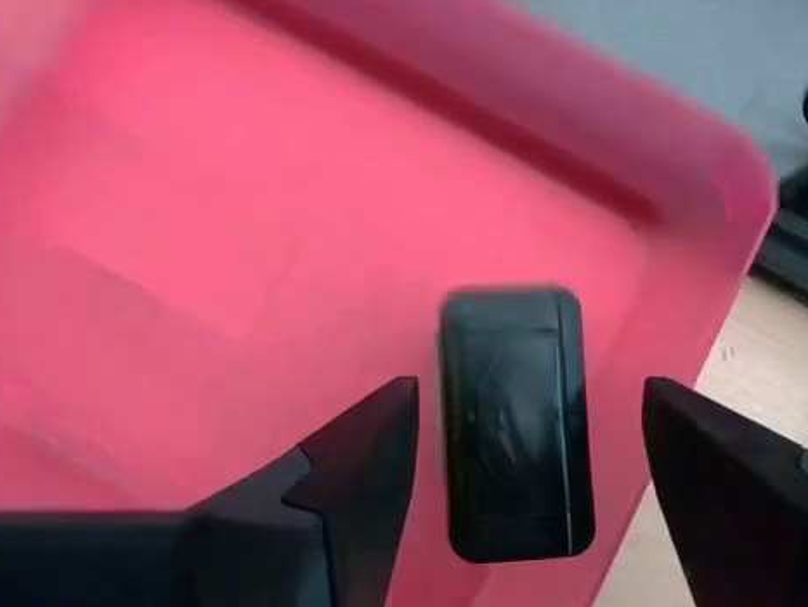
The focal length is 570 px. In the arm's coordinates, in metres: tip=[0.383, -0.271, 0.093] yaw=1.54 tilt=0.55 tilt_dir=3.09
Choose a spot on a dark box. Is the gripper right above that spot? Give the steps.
Dark box: at (512, 418)
Going straight down, the gripper lands at: (529, 397)
Error right in the image ≈ -0.004 m
Error up in the image ≈ -0.004 m
Image right, in the arm's axes = (cos(yaw), sin(yaw)) = (cos(1.54), sin(1.54)) = (0.031, 1.000)
Image up, in the arm's axes = (-sin(yaw), cos(yaw)) = (-1.000, 0.031)
Move = error right × image right + error up × image up = -0.004 × (0.031, 1.000) + (-0.004) × (-1.000, 0.031) = (0.004, -0.004) m
Goal = tip + move = (0.383, -0.271) + (0.004, -0.004) = (0.387, -0.275) m
Distance to move = √(0.004² + (-0.004)²) = 0.006 m
Lined up (within 0.02 m)? 0.006 < 0.02, so yes
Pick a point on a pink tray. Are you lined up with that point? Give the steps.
Pink tray: at (181, 283)
Going straight down, the gripper lands at: (529, 397)
Error right in the image ≈ -0.115 m
Error up in the image ≈ 0.040 m
Image right, in the arm's axes = (cos(yaw), sin(yaw)) = (cos(1.54), sin(1.54)) = (0.031, 1.000)
Image up, in the arm's axes = (-sin(yaw), cos(yaw)) = (-1.000, 0.031)
Move = error right × image right + error up × image up = -0.115 × (0.031, 1.000) + 0.040 × (-1.000, 0.031) = (-0.044, -0.114) m
Goal = tip + move = (0.383, -0.271) + (-0.044, -0.114) = (0.339, -0.385) m
Distance to move = √((-0.044)² + (-0.114)²) = 0.122 m
Lined up (within 0.02 m)? 0.122 ≥ 0.02, so no
